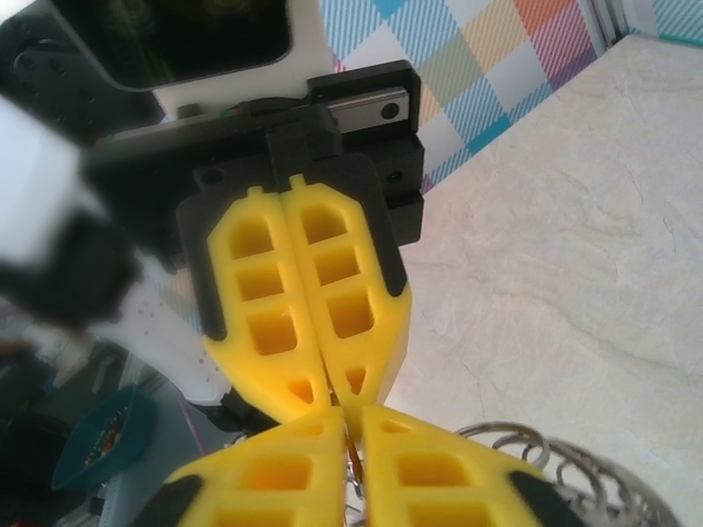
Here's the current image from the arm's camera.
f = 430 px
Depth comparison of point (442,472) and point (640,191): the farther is point (640,191).
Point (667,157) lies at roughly 498 millimeters from the camera.
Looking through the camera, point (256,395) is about 101 millimeters away.
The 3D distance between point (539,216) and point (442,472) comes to 558 millimeters.
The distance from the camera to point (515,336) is 489 millimeters.
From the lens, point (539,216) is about 566 millimeters away.
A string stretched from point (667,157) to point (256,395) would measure 582 millimeters.
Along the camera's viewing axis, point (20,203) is 283 millimeters out.
